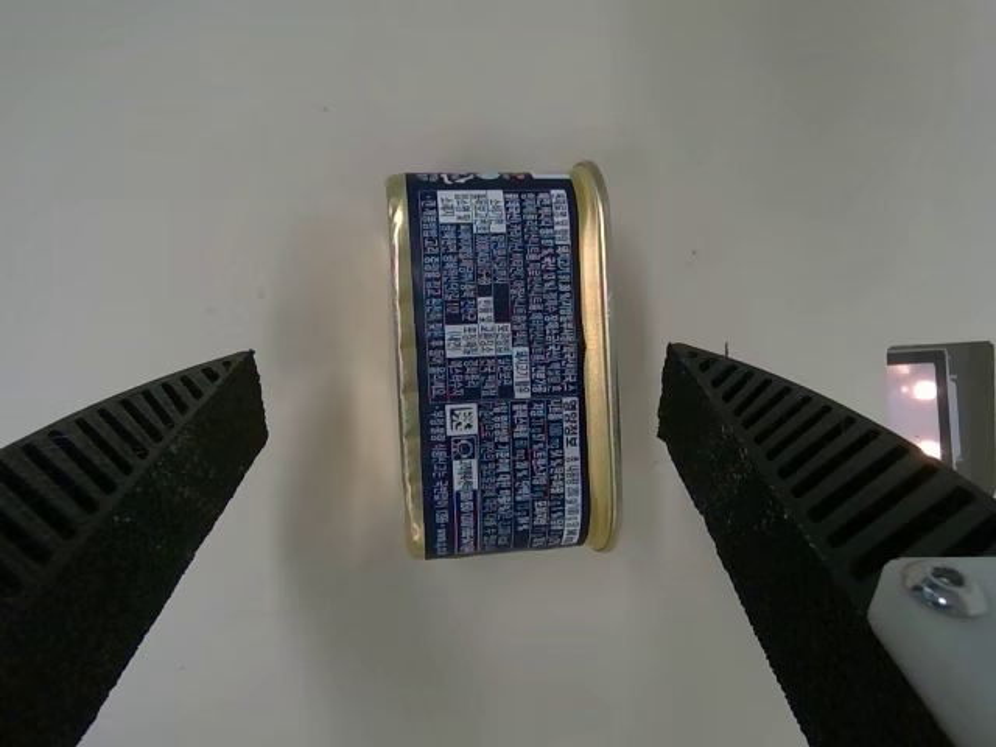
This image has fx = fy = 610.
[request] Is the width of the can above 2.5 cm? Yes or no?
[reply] Yes.
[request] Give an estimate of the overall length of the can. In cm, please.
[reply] Roughly 8.9 cm at its longest.
